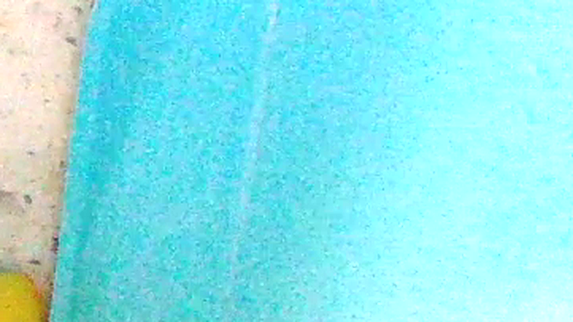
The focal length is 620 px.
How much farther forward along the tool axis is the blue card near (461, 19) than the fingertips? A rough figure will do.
3 cm forward.

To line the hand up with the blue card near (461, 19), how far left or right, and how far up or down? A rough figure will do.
Jog 2 cm to the right and 3 cm up.

